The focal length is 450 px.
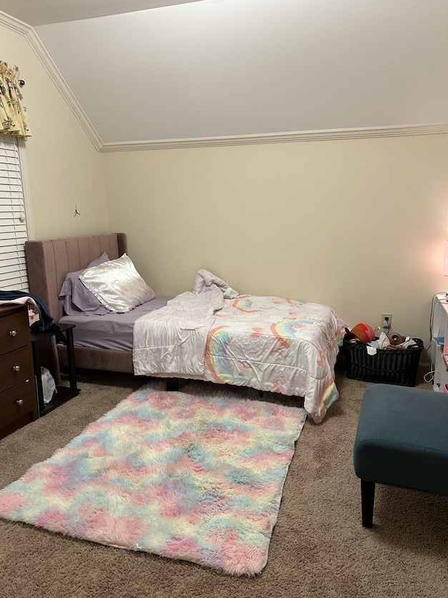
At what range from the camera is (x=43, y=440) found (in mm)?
2525

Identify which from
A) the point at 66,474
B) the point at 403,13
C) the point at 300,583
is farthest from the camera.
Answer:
the point at 403,13

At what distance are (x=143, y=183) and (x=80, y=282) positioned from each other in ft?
4.04

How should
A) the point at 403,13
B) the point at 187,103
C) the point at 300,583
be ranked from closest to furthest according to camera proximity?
the point at 300,583 < the point at 403,13 < the point at 187,103

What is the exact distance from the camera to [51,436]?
2573 mm

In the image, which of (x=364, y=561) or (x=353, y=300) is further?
(x=353, y=300)

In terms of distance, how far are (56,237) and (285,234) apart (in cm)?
189

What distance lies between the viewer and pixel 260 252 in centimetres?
396

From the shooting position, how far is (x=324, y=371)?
9.19ft

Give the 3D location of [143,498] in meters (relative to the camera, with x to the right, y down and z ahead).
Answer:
(-0.36, 0.88, 2.00)

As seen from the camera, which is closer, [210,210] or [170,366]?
[170,366]

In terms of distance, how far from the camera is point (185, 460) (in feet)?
7.49

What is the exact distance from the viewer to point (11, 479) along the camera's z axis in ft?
7.12

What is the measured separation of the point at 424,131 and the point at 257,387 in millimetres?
2239

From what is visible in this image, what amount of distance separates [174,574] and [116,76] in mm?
3375

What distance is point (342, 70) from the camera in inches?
123

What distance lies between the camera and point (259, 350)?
2890 millimetres

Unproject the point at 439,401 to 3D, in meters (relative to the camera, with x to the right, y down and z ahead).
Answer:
(0.94, 0.44, 1.97)

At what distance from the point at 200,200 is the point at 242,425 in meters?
2.17

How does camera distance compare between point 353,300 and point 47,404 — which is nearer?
point 47,404

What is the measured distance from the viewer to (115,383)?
337 centimetres

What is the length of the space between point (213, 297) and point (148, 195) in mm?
1199

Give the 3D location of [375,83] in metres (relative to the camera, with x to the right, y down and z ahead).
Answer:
(1.05, -1.50, 3.16)
